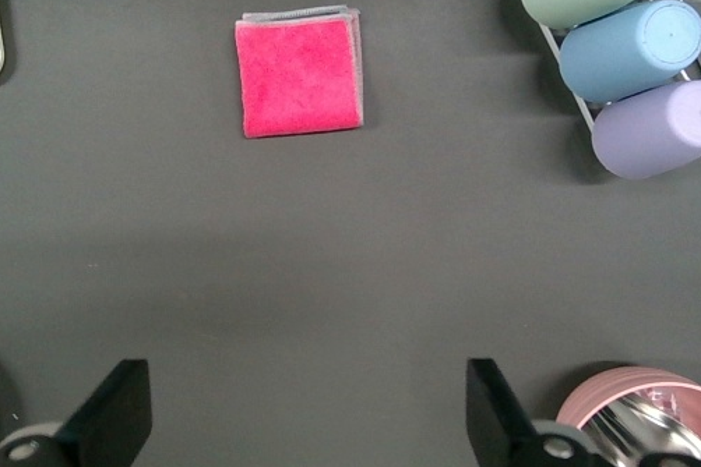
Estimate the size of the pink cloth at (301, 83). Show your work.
Actual span ≈ 12.0 cm
Edge pixels: (295, 11), (306, 132)
Span in pixels = √((306 - 295)² + (132 - 11)²) = 121 px
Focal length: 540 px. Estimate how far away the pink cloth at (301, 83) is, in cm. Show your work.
Distance from the camera = focal length × actual span / span in pixels = 540 × 12.0 / 121 = 53.6 cm
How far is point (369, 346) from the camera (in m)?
0.61
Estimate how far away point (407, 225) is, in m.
0.58
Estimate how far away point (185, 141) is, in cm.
56.9
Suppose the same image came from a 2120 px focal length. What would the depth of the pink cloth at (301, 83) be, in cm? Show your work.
Distance from the camera = focal length × actual span / span in pixels = 2120 × 12.0 / 121 = 210.2 cm
